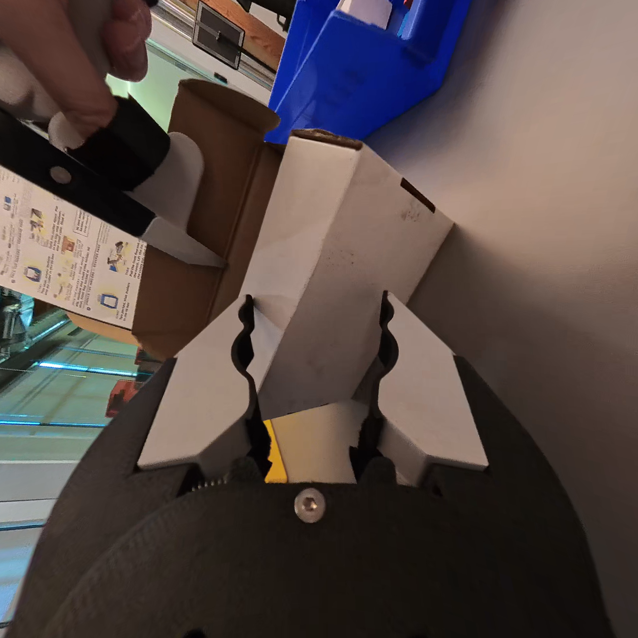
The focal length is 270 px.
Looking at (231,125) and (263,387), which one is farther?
(231,125)

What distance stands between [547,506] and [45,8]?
7.48 inches

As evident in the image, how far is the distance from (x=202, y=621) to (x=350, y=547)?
0.023 m

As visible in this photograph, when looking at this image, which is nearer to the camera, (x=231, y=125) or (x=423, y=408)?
(x=423, y=408)

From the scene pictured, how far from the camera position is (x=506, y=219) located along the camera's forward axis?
0.147 m

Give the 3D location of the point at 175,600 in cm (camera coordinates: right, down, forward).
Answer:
(-2.1, 4.2, 4.0)

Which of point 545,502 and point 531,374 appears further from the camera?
point 531,374

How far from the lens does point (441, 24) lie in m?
0.190

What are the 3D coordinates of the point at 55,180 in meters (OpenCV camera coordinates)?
(-0.099, -0.052, 0.100)

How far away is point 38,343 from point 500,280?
239.99 inches

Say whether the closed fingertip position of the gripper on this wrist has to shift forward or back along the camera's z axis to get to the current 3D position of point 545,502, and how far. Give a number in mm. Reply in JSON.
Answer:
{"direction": "back", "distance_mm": 99}

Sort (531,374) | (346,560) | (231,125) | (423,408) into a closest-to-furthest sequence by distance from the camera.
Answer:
(346,560)
(423,408)
(531,374)
(231,125)

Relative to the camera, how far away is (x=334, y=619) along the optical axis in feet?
0.125

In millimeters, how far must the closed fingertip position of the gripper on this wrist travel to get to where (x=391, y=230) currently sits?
51

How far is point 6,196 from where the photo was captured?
48.5 centimetres

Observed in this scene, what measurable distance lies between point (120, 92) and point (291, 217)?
16.934ft

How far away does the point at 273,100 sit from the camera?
0.410 metres

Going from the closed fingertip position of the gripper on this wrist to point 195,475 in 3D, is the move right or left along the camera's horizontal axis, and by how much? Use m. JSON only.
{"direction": "left", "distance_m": 0.028}

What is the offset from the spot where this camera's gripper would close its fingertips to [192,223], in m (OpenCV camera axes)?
(-0.081, -0.047, 0.020)

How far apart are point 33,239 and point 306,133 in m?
0.640

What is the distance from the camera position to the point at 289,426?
12.46 inches

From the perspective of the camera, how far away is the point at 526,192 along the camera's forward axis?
141 mm

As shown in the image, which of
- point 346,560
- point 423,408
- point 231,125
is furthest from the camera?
point 231,125

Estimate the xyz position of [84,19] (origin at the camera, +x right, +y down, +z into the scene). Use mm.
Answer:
(-89, -114, 102)

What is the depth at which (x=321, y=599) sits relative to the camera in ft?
0.131

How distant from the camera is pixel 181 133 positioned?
13.6 cm

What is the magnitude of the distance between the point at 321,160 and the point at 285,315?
0.071 m
